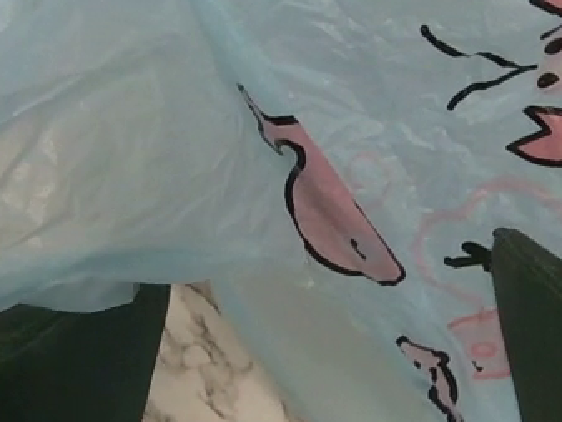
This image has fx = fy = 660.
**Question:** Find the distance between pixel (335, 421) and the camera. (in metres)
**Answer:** 0.290 metres

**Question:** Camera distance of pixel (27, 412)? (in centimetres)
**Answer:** 8.5 centimetres

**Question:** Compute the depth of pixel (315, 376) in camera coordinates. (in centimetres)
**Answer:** 28.7 centimetres

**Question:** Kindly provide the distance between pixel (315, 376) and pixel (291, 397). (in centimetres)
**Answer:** 1.3 centimetres

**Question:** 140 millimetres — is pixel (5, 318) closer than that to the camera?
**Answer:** yep

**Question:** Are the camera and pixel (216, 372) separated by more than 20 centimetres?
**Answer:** yep

